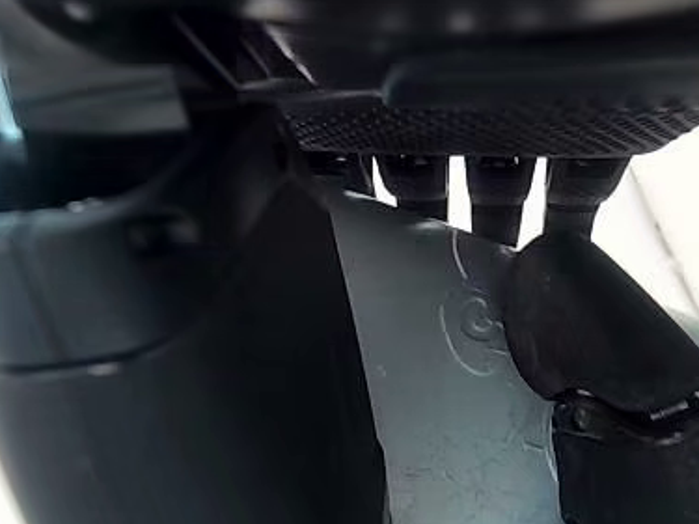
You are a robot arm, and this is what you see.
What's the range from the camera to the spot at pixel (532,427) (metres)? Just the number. 0.086
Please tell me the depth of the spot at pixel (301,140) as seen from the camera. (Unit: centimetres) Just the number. 7.8
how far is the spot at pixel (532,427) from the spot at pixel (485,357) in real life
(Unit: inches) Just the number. 0.5
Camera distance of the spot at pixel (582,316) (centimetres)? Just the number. 8.2
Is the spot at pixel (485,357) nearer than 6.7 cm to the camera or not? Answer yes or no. No.
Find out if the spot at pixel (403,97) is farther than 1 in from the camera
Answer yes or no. Yes.
